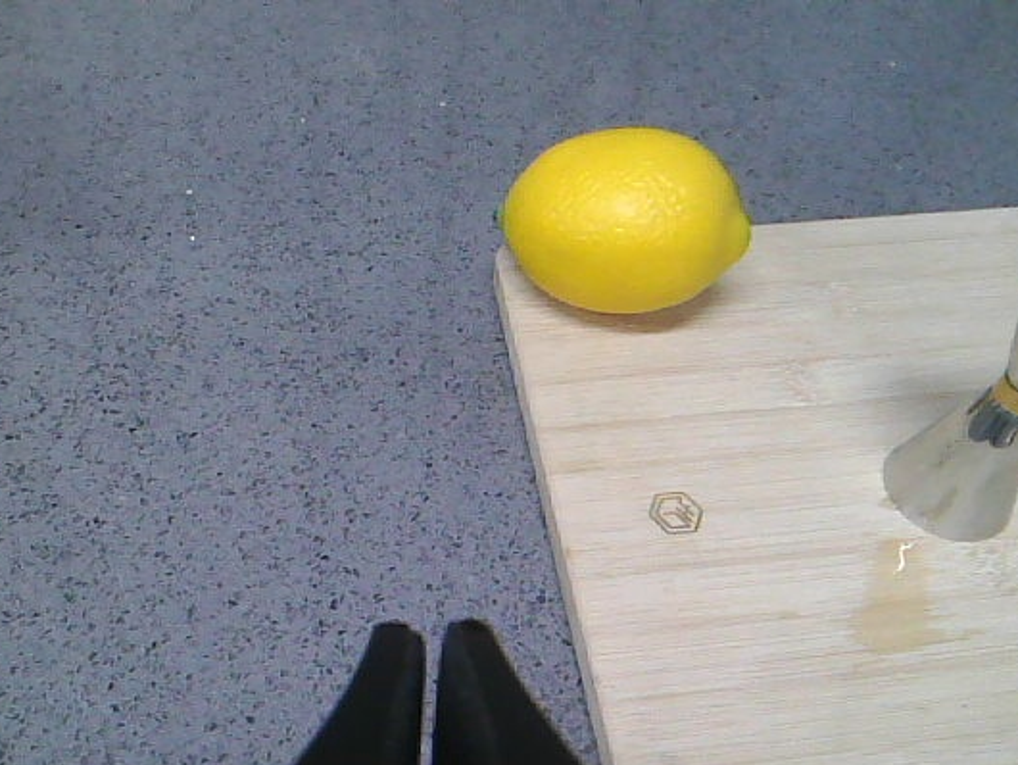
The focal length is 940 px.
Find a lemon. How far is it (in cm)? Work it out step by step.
Location: (627, 220)
Edges: (516, 259), (733, 181)
Size in pixels = √((733 − 516)² + (259 − 181)²) = 231 px
Actual size ≈ 8.0 cm
Distance from the camera = focal length × actual size / size in pixels = 940 × 8.0 / 231 = 32.6 cm
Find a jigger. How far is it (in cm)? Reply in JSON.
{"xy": [955, 475], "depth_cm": 30.1}
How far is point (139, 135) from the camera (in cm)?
47.2
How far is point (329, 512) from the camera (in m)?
0.34
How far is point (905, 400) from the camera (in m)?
0.34
